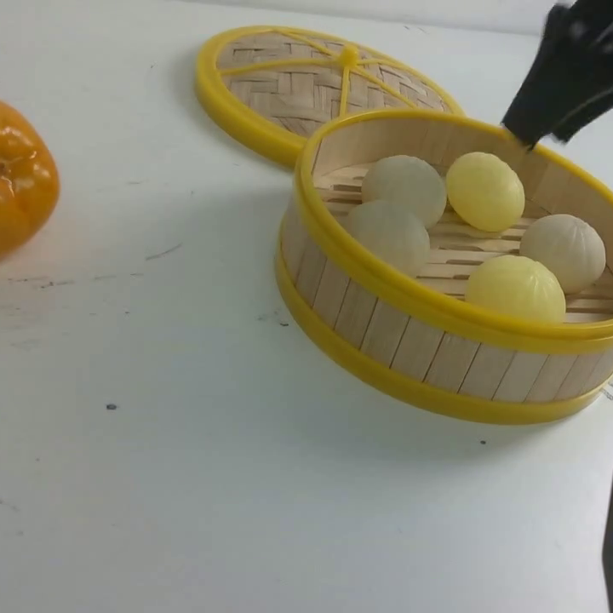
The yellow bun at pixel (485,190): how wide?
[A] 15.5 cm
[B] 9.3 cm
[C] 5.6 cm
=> [C]
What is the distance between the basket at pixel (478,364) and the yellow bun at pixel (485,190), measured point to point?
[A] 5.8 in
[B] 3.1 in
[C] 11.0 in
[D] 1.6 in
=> [A]
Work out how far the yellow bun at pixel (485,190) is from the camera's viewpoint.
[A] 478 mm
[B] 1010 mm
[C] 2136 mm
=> [A]
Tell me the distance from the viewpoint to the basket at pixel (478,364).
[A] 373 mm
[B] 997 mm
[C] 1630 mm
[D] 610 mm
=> [A]
